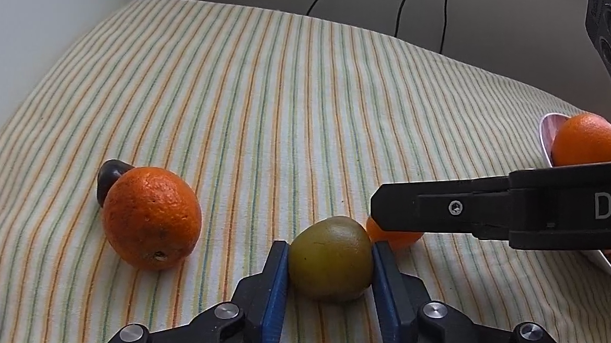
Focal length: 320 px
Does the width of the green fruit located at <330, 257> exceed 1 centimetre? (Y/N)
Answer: Y
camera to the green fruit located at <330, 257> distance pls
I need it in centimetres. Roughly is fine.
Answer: I'd estimate 11 centimetres.
